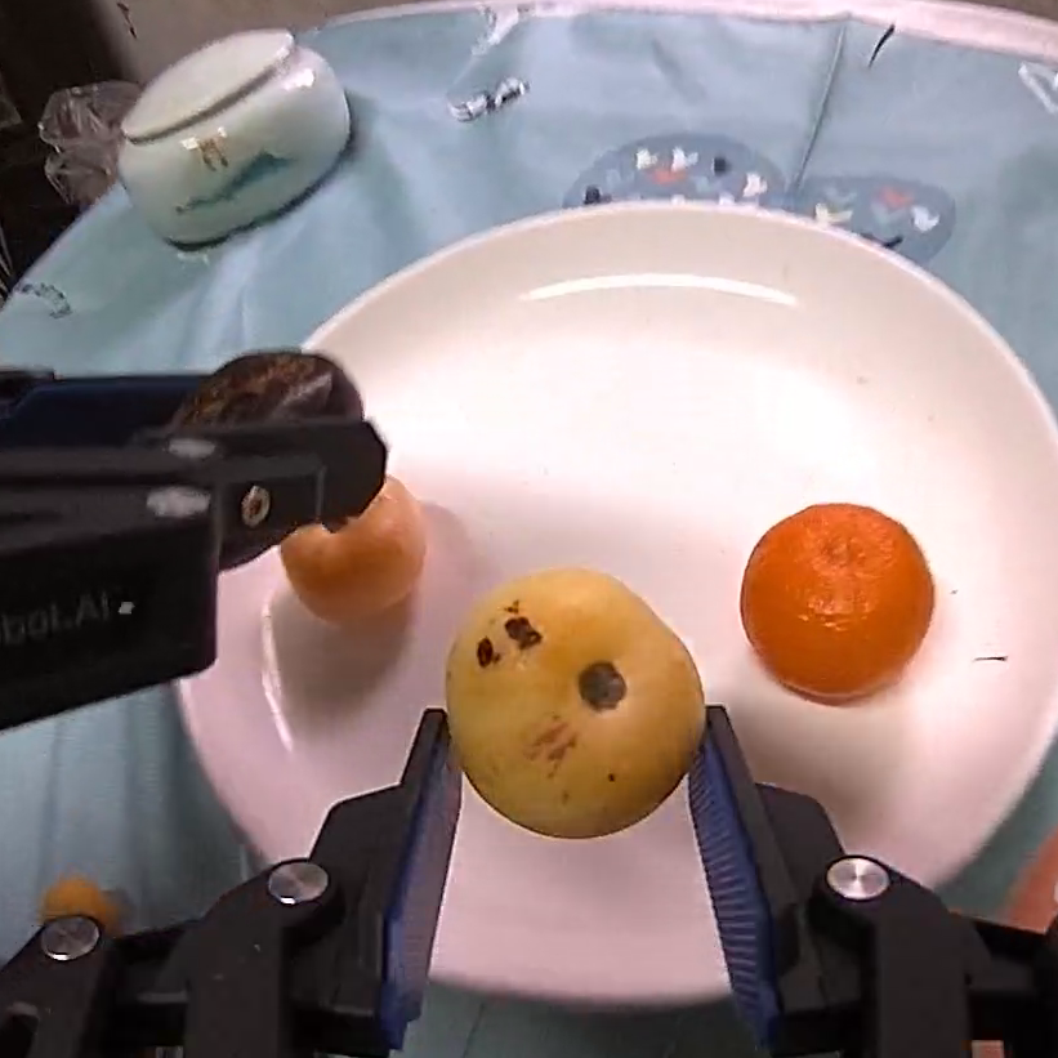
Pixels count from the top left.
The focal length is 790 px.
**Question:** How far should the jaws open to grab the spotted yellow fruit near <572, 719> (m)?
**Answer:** 0.036 meters

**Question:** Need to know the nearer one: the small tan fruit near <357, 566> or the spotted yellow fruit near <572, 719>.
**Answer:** the spotted yellow fruit

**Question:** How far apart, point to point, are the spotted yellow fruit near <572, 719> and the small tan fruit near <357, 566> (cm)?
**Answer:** 12.3 centimeters

